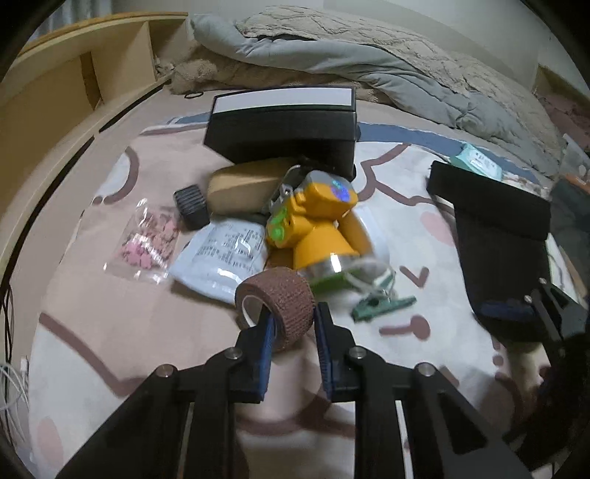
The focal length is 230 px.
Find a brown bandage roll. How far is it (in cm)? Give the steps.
Location: (279, 288)
Endpoints: (243, 281), (309, 328)
Size in pixels = sqrt((309 - 243)^2 + (328 - 281)^2) = 81 px
Real size: about 4.3 cm
Depth = focal length * real size / size in pixels = 230 * 4.3 / 81 = 12.2 cm
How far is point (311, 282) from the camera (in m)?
0.14
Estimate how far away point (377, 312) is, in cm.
15.0
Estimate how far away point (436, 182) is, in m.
0.22
